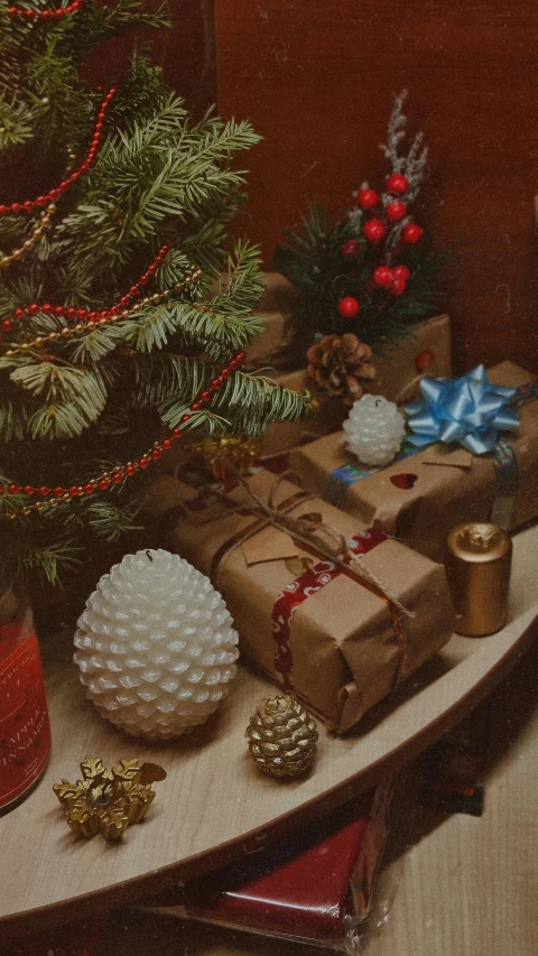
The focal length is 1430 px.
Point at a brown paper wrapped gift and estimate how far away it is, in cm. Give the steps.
Location: (331, 615)
Edge pixels: (154, 488), (418, 665)
Apparent size = sqrt((418 - 154)^2 + (665 - 488)^2) = 318 px
True size ≈ 17.5 cm
Distance from the camera = focal length * true size / apparent size = 1430 * 17.5 / 318 = 78.7 cm
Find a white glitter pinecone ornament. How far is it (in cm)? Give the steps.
Location: (155, 646)
Edge pixels: (150, 551), (161, 738)
Apparent size = sqrt((161 - 150)^2 + (738 - 551)^2) = 187 px
True size ≈ 9.7 cm
Distance from the camera = focal length * true size / apparent size = 1430 * 9.7 / 187 = 74.2 cm
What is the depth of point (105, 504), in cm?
75.7
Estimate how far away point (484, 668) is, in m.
0.818
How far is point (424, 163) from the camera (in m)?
0.937
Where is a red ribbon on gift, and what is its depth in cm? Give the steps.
Location: (302, 595)
Edge pixels: (275, 669), (367, 528)
Apparent size = sqrt((367 - 275)^2 + (669 - 528)^2) = 168 px
True size ≈ 9.2 cm
Distance from the camera = focal length * true size / apparent size = 1430 * 9.2 / 168 = 78.3 cm
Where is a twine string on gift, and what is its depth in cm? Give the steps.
Location: (312, 576)
Edge pixels: (202, 486), (406, 648)
Apparent size = sqrt((406 - 202)^2 + (648 - 486)^2) = 260 px
True size ≈ 14.7 cm
Distance from the camera = focal length * true size / apparent size = 1430 * 14.7 / 260 = 80.8 cm
